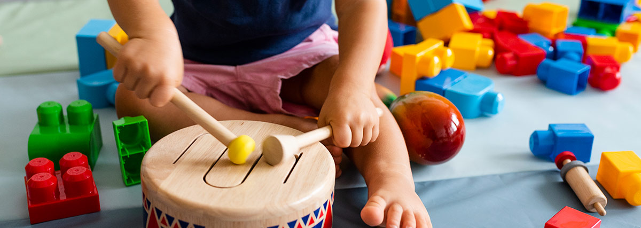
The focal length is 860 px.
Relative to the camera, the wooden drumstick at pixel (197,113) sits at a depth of 65.4cm.
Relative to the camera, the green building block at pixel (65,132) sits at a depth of 77.1cm.
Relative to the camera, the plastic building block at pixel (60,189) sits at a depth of 71.9cm.
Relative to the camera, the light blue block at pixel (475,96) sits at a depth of 89.2cm.
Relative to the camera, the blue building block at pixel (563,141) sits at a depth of 80.0cm.
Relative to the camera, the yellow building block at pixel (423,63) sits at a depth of 92.7cm.
